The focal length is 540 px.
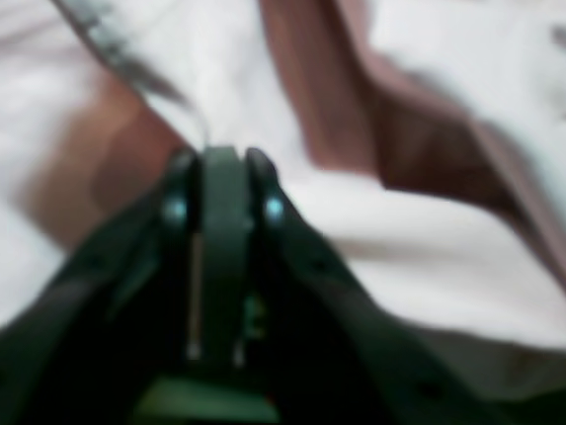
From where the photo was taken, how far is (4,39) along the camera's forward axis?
0.452ft

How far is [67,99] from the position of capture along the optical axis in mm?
148

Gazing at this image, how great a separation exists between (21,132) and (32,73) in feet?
0.06

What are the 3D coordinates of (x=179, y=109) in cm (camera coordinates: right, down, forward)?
(-2.6, -2.5, 12.9)

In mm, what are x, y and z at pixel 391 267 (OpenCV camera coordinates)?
(33, 17, 175)

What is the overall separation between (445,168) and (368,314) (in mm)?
130

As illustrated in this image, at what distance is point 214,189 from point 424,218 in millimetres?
96

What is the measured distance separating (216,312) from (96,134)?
77mm

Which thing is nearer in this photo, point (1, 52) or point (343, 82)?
point (1, 52)

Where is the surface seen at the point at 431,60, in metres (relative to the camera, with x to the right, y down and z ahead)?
(0.042, -0.044, 0.163)

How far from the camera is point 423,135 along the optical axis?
0.651ft

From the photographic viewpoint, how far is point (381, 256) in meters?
0.17

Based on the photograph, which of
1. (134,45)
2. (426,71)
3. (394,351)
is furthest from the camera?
(426,71)

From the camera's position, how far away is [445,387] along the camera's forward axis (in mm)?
69

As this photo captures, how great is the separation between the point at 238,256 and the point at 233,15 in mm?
98

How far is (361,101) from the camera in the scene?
199 millimetres

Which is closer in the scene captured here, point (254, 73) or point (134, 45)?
point (134, 45)

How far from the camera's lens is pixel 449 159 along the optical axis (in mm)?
197

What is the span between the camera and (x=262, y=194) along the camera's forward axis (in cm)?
10.5

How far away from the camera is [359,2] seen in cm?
15.7

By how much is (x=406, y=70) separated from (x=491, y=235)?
7.0 centimetres

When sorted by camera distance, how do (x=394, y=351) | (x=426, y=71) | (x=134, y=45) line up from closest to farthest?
1. (x=394, y=351)
2. (x=134, y=45)
3. (x=426, y=71)

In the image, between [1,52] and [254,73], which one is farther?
[254,73]
